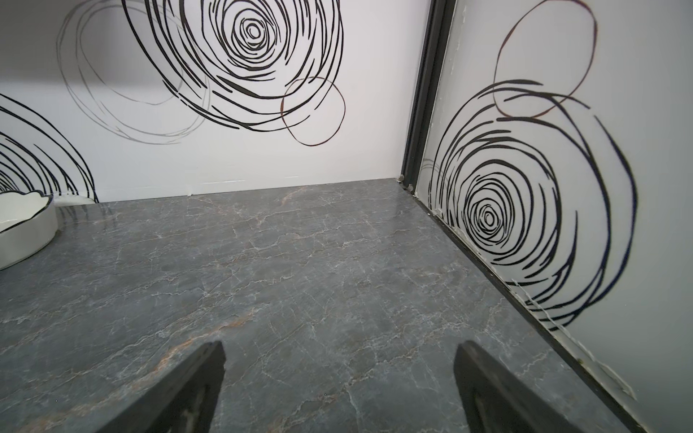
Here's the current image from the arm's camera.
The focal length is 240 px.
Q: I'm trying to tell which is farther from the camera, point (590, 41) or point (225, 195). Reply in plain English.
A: In terms of distance to the camera, between point (590, 41) and point (225, 195) the larger belongs to point (225, 195).
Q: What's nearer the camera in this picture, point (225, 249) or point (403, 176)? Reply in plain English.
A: Of point (403, 176) and point (225, 249), the one nearer the lens is point (225, 249).
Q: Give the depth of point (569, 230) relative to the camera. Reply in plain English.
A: Relative to the camera, point (569, 230) sits at a depth of 0.262 metres.
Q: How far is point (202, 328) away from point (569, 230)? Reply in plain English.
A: Measured in 3D, the distance from point (202, 328) to point (569, 230) is 0.391 metres.
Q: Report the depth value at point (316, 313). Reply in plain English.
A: The camera is separated from point (316, 313) by 0.249 metres.
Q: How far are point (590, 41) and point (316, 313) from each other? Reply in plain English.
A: The distance of point (590, 41) from point (316, 313) is about 0.363 metres.
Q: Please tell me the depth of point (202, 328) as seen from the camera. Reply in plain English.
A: The distance between the lens and point (202, 328) is 0.232 metres.
